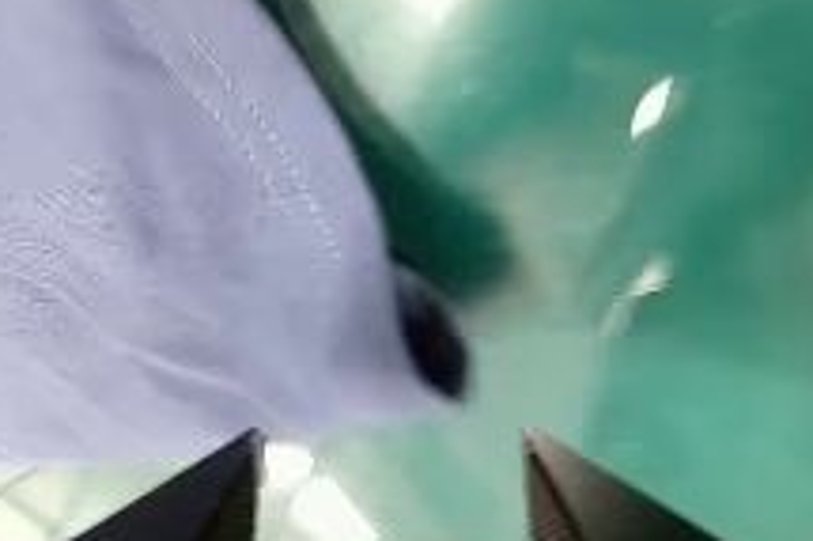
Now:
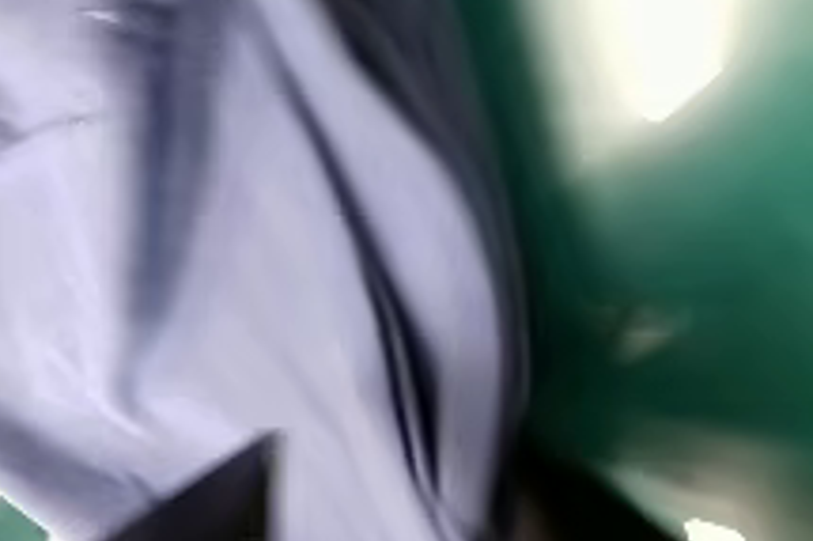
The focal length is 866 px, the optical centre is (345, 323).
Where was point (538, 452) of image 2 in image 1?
on the gripper
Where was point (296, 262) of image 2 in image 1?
out of view
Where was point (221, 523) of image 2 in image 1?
on the gripper
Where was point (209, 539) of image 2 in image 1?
on the gripper
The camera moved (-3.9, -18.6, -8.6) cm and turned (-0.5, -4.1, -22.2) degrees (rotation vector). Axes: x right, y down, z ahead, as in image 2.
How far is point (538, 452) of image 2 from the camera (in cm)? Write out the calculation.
Same point in image 1: it moves with the camera, so can't triangulate
Estimated depth ~ 15.1 cm
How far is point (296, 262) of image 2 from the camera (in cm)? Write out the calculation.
Same point in image 1: out of view, so can't triangulate
Estimated depth ~ 15.5 cm
